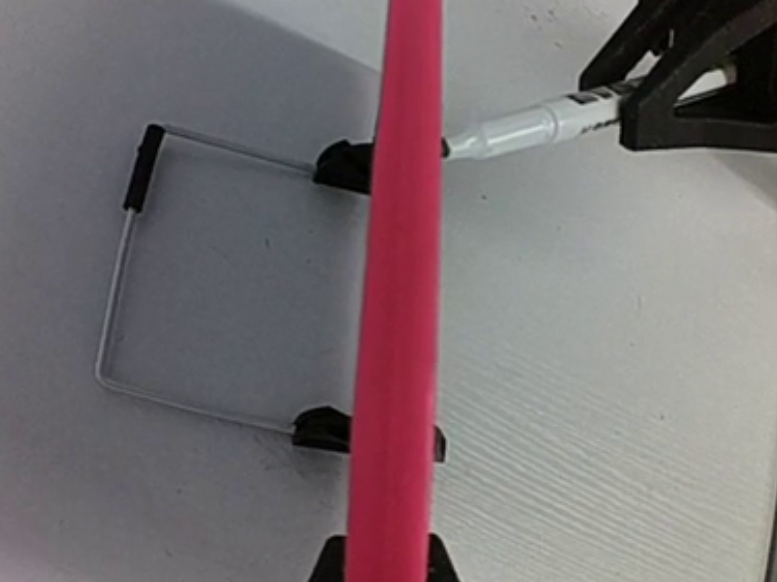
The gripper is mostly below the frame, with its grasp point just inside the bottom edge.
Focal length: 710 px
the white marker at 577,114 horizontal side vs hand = Right
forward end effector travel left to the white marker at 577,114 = 9cm
